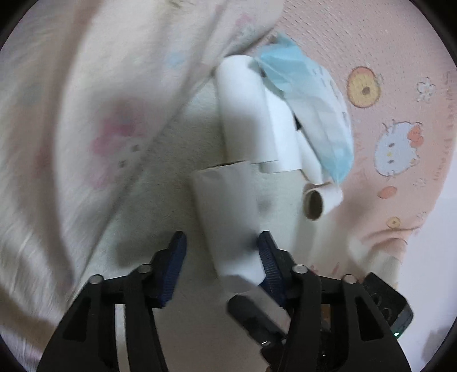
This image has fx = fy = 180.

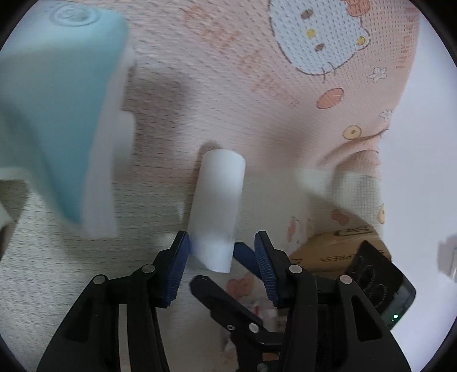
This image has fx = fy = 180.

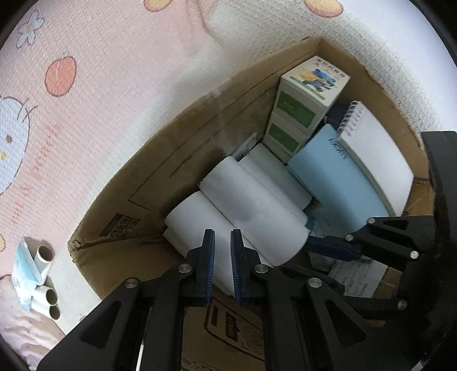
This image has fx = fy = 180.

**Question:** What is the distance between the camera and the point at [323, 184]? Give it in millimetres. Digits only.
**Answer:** 159

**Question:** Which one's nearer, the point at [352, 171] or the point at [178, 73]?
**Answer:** point at [352, 171]

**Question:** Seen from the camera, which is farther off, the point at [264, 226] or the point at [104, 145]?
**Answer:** point at [104, 145]

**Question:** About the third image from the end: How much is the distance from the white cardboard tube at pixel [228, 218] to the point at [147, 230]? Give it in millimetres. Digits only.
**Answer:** 59

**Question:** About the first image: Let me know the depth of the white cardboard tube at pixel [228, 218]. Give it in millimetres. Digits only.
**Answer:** 114

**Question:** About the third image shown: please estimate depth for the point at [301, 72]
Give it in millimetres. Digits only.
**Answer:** 130

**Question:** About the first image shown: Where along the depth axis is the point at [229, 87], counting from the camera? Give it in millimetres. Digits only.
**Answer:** 124

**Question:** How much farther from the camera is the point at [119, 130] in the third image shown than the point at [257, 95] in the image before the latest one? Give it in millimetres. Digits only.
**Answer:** 93

